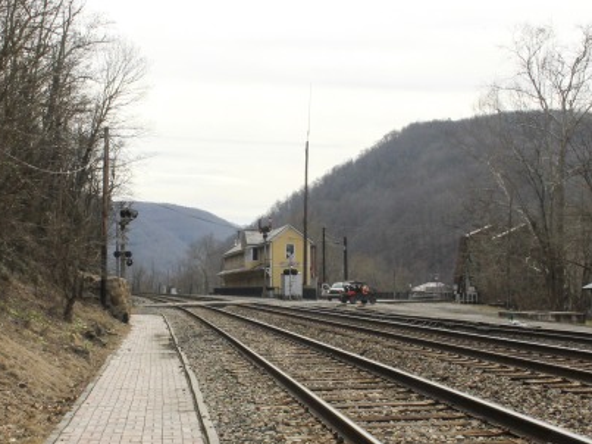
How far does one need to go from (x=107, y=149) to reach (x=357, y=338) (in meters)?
11.3

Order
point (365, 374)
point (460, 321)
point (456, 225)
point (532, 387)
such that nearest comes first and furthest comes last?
point (532, 387) → point (365, 374) → point (460, 321) → point (456, 225)

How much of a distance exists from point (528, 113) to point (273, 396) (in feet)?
121

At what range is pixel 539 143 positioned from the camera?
46.2 metres

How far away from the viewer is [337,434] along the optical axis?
8874 mm

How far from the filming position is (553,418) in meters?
9.48

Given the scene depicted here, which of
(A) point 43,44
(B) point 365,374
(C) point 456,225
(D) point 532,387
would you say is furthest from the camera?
(C) point 456,225

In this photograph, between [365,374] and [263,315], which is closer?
[365,374]

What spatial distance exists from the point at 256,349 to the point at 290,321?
1277cm

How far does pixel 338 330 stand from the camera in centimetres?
2597

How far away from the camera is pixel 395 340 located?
21207mm

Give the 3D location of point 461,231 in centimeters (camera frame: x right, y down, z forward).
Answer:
(1289, 79, 6787)

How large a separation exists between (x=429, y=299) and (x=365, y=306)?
25941 mm

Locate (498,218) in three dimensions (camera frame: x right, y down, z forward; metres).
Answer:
(12.06, -0.18, 52.11)

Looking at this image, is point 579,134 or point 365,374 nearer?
point 365,374

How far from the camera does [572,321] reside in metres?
34.1

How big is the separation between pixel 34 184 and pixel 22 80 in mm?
2774

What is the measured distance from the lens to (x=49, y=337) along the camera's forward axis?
18086 mm

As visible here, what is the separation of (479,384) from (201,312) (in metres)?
31.8

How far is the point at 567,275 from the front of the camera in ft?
157

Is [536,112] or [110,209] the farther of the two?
[536,112]

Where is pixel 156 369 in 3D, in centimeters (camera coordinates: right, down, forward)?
(-265, 280, 1615)

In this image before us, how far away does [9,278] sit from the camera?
851 inches
